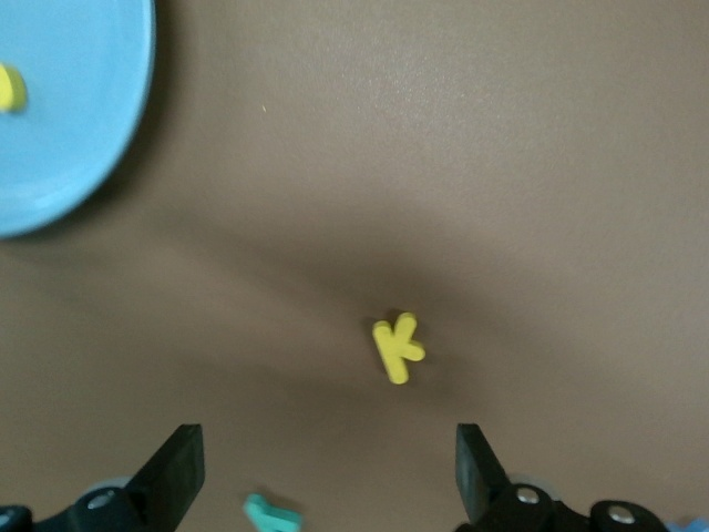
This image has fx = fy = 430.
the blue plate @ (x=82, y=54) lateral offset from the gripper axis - Left by 11.5 cm
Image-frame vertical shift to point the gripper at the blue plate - Up
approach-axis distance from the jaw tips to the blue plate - 4.4 cm
